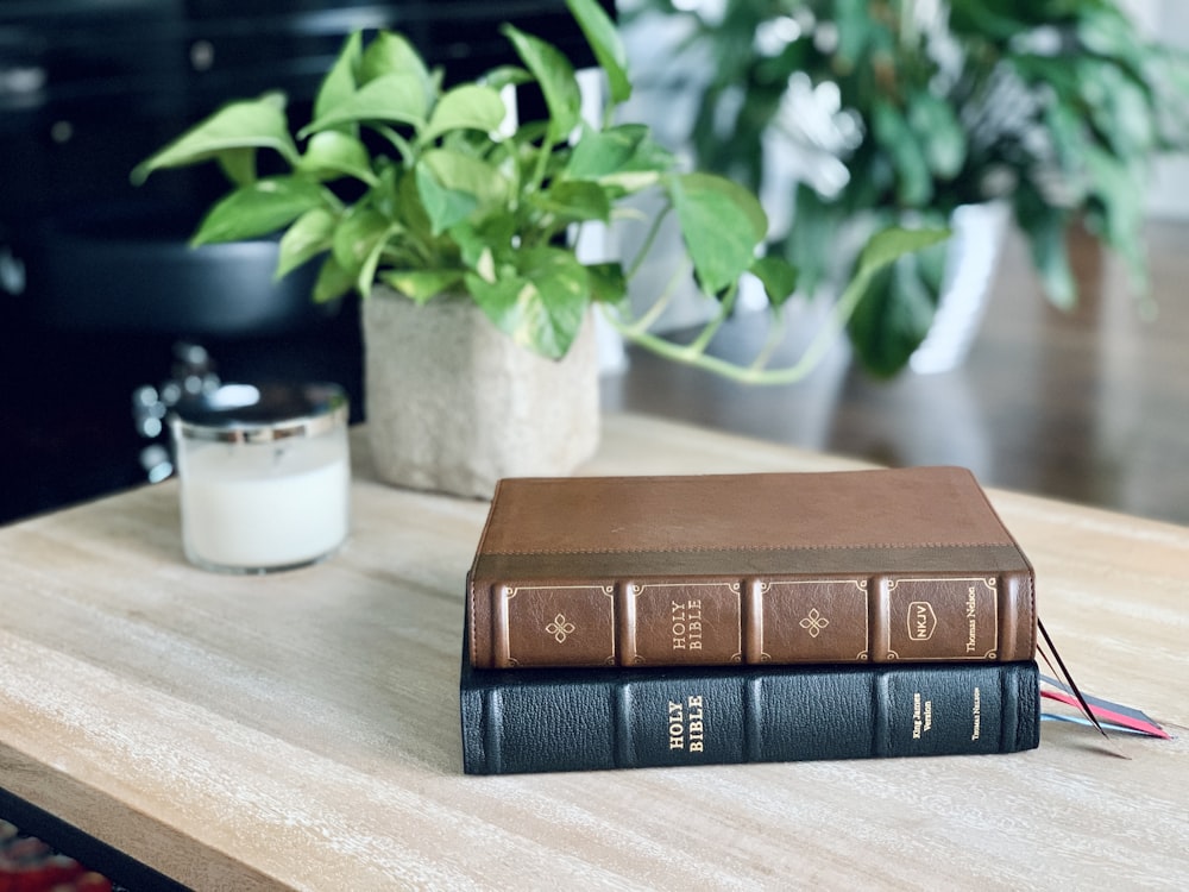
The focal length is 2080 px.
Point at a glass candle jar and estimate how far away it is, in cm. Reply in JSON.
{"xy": [263, 475], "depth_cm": 109.9}
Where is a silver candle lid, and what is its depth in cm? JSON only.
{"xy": [260, 413], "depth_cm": 110.3}
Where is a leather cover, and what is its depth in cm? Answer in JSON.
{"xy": [741, 716], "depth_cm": 91.3}
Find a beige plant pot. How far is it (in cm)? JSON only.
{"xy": [470, 399], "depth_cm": 118.6}
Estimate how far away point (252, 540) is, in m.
1.101
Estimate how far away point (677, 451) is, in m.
1.290
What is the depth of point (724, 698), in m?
0.911
